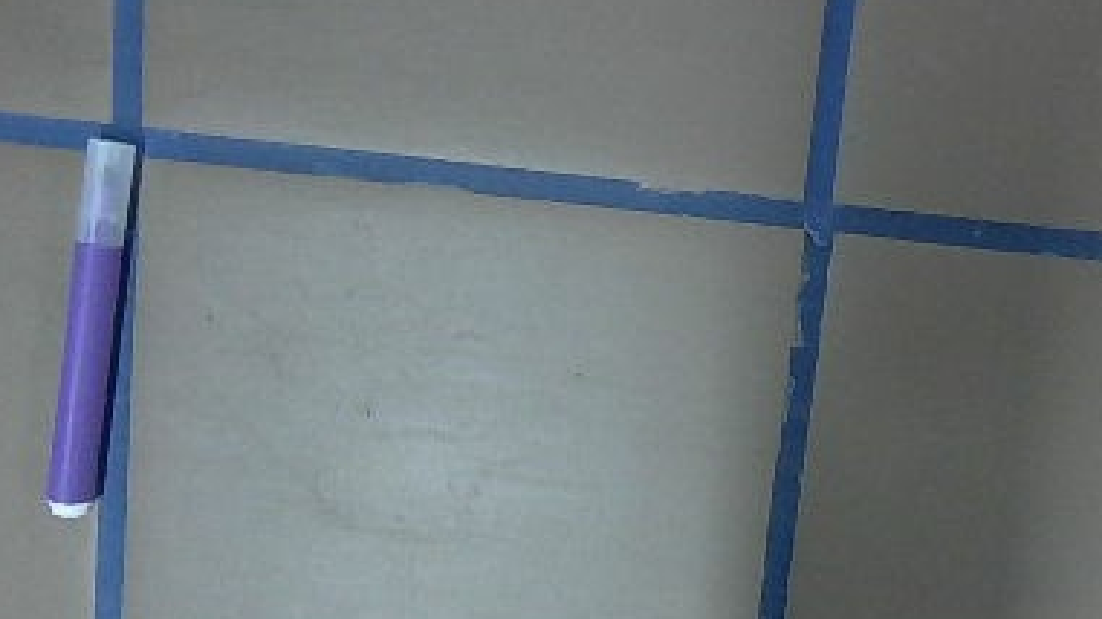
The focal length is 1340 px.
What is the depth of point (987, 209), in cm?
46.9
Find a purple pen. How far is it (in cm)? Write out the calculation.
Position in the image: (99, 264)
Edges: (70, 517), (110, 143)
Size in pixels = sqrt((110 - 70)^2 + (517 - 143)^2) = 376 px
Real size ≈ 13.2 cm
Distance = focal length * real size / size in pixels = 1340 * 13.2 / 376 = 47.0 cm
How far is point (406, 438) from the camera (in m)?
0.483
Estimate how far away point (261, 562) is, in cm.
49.1
